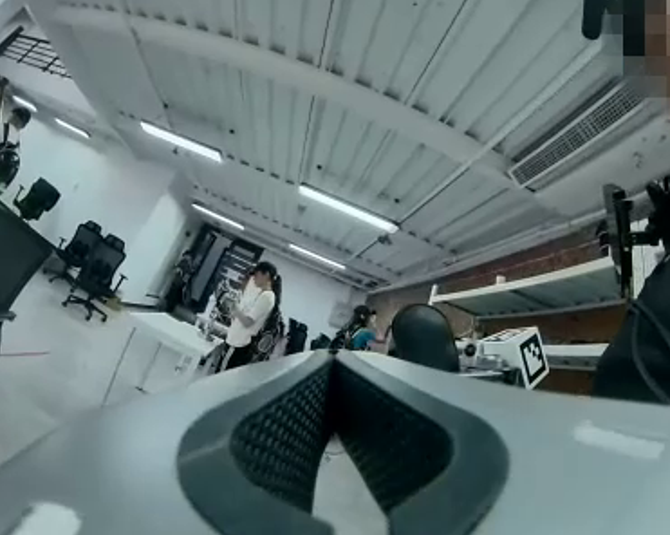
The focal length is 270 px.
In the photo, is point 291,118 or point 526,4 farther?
point 291,118

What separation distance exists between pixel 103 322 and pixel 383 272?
4747 millimetres

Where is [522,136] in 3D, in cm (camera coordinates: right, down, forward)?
(144.3, -93.8, 166.6)

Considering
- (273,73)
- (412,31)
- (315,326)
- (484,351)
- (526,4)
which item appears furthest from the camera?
(315,326)

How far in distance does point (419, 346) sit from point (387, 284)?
5.17 m

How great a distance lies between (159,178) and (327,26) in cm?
417.6

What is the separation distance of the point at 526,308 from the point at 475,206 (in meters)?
1.22

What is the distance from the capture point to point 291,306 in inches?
202.18

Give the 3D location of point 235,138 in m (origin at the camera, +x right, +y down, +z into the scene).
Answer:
(-1.275, -1.608, 3.068)

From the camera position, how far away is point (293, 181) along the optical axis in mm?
3648

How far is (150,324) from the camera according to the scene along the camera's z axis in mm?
1708

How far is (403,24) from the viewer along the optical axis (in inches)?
47.56

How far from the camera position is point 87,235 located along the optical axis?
11.934 ft

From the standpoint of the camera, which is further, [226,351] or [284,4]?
[226,351]

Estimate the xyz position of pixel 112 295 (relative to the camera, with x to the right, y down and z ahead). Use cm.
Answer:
(-327.2, 54.1, 343.5)

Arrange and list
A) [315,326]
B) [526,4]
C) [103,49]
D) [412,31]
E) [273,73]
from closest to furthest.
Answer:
[526,4], [412,31], [273,73], [103,49], [315,326]

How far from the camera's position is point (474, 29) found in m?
1.08

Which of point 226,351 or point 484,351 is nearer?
point 484,351

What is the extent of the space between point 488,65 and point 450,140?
638mm

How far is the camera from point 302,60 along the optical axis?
1.70 m

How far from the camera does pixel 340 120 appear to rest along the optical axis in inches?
87.38

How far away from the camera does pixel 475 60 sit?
1.27 metres

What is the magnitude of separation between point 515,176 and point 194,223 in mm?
5633
